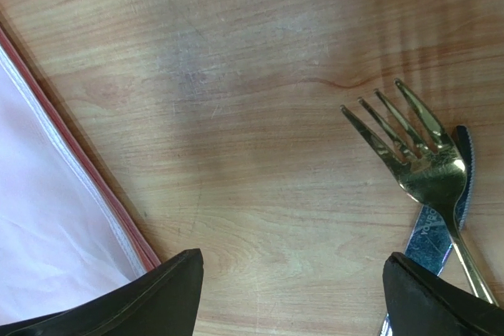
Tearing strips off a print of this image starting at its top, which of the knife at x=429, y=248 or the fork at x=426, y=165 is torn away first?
The fork

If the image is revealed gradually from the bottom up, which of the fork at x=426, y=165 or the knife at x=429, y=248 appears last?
The fork

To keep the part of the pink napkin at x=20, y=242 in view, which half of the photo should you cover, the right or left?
Right

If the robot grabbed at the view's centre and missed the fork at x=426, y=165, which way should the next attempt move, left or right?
Right

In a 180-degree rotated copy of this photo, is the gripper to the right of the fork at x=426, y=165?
Yes

